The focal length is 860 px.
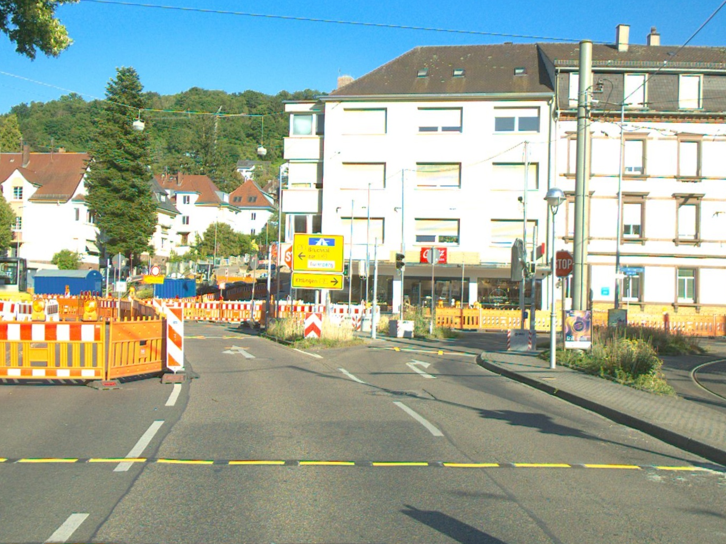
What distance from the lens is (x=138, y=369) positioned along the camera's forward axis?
14.9 meters

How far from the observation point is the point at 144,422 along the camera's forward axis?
33.7ft

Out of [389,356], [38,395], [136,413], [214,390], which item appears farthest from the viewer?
[389,356]

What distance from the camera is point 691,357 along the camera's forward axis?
25.7m

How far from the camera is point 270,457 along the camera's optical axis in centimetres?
813

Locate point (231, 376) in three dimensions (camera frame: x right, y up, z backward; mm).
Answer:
(-2513, -1900, -16270)

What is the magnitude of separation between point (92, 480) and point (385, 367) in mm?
12599

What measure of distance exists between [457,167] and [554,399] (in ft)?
117

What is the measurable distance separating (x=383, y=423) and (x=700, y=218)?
41326 mm

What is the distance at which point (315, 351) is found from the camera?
23.8 metres

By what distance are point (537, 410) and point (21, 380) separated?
8669 millimetres

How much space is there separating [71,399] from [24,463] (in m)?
4.76

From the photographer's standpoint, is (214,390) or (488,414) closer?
(488,414)

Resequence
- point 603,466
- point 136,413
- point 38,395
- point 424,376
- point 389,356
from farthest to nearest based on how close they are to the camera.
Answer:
point 389,356 → point 424,376 → point 38,395 → point 136,413 → point 603,466

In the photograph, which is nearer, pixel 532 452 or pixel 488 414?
pixel 532 452

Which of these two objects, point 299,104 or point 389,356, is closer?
point 389,356

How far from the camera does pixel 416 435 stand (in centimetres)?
961

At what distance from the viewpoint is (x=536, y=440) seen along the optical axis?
9.45 meters

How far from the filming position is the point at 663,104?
47.4 m

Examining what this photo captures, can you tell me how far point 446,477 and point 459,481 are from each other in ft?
0.47

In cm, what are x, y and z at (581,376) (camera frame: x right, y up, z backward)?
(422, -191, -1671)

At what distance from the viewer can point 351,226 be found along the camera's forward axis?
48996 mm

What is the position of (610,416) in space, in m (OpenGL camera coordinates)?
(3.40, -1.90, -11.91)
